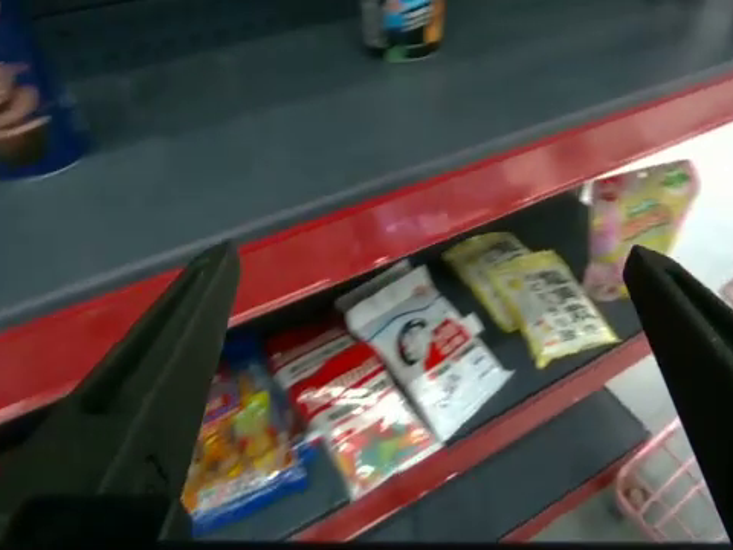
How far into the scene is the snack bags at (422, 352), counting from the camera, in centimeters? 64.1 centimeters
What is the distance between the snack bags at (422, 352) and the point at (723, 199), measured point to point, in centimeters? 160.7 centimeters
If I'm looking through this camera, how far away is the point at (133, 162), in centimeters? 35.0 centimeters
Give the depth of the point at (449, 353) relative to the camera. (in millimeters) 645 millimeters
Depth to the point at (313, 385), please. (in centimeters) 62.1 centimeters
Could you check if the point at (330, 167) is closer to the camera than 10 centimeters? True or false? False
